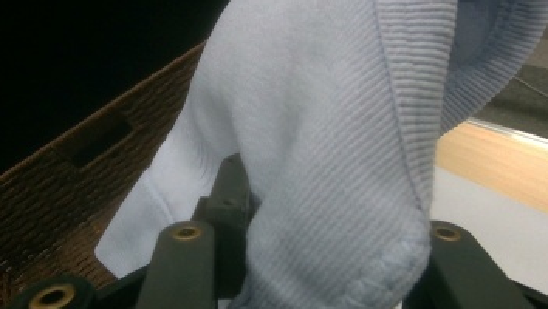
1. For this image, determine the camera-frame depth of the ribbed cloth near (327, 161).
I'd say 2.6in.
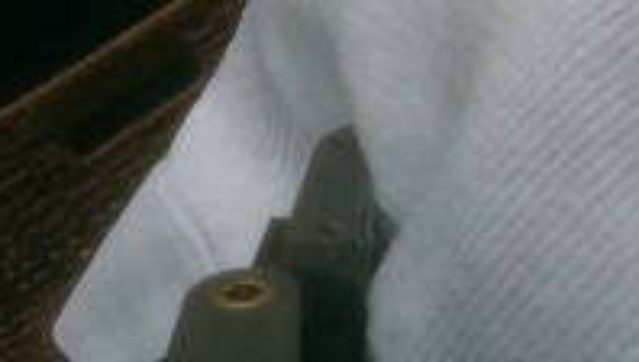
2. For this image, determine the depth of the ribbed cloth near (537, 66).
I'd say 2.5in.
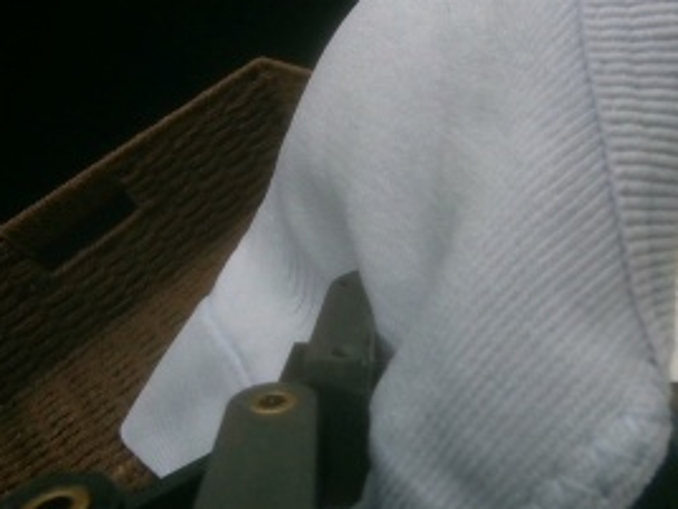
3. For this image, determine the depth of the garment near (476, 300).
I'd say 2.5in.
